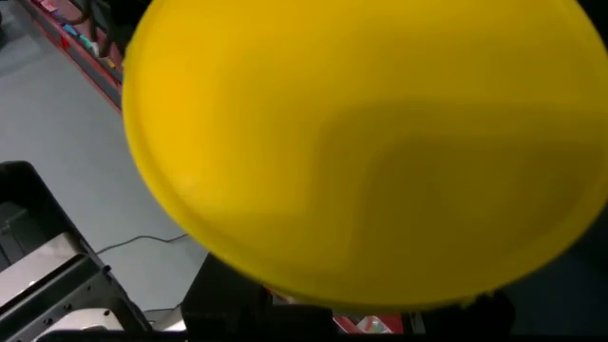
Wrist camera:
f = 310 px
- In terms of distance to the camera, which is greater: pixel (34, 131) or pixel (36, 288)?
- pixel (34, 131)
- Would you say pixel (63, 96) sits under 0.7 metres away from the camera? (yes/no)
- no
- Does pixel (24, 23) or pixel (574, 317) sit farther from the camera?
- pixel (24, 23)
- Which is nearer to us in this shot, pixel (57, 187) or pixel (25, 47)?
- pixel (57, 187)
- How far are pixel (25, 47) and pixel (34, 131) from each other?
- about 0.71 metres
